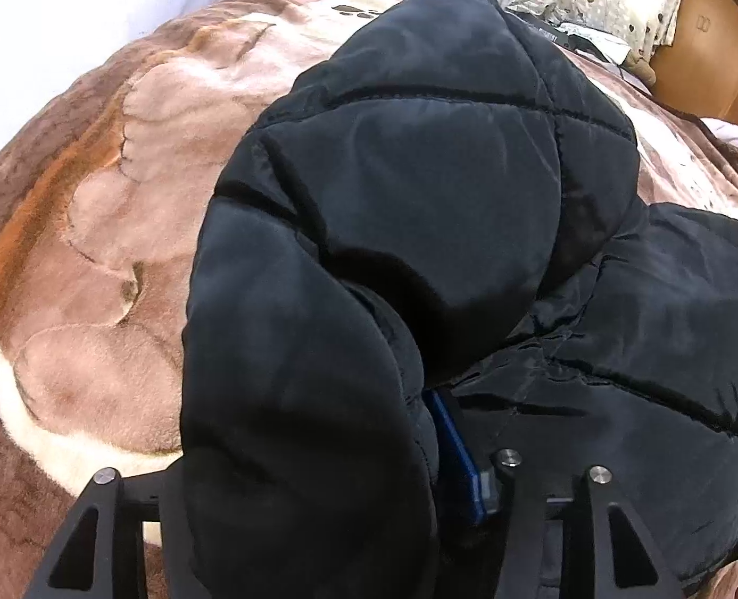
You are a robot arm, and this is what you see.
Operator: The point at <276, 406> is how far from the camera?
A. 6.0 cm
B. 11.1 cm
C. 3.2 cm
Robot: A
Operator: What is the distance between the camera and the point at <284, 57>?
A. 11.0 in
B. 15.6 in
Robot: A
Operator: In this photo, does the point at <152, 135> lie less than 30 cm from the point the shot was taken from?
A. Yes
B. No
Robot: A
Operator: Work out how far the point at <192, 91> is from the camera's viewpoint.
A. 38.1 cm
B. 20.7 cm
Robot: B
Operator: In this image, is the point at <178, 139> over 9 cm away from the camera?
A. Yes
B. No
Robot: A
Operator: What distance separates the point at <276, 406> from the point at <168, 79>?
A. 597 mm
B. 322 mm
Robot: B
